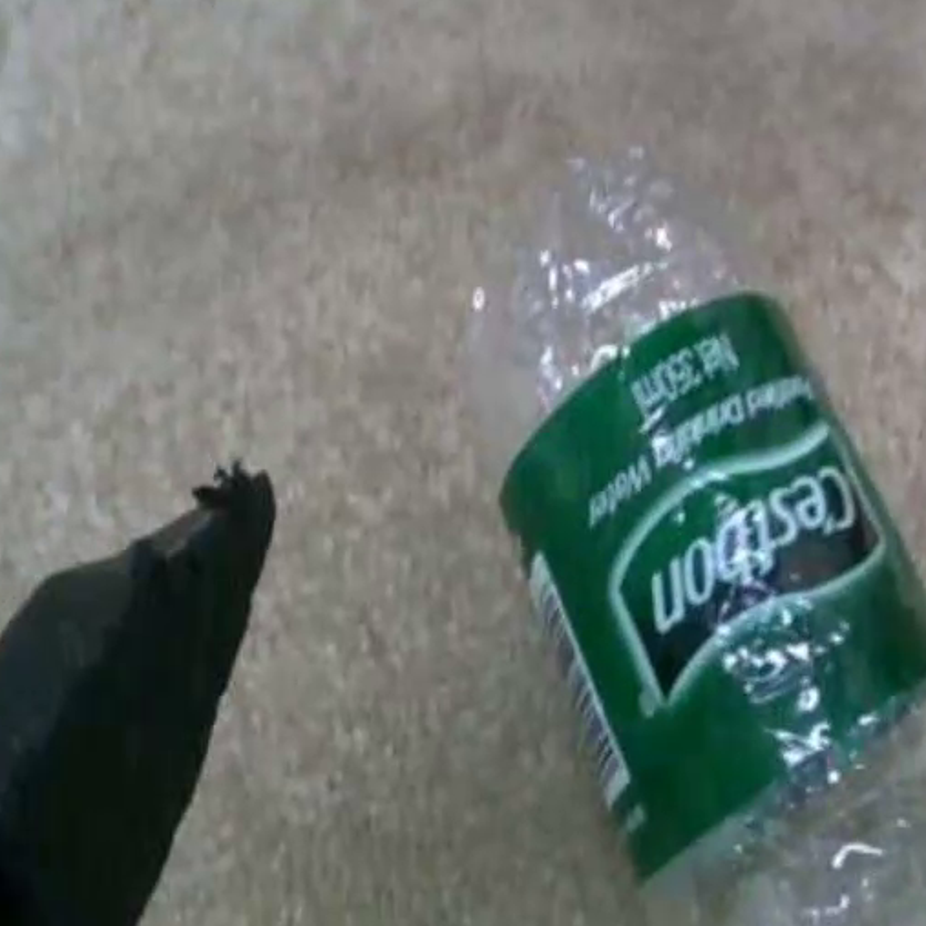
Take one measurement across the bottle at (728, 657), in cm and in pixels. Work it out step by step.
Physical span ≈ 5.4 cm
Endpoints: (577, 710), (922, 590)
Apparent span = √((922 − 577)² + (710 − 590)²) = 365 px
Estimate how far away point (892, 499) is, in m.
0.20
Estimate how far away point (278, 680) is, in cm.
17.9
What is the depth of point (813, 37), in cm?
26.5
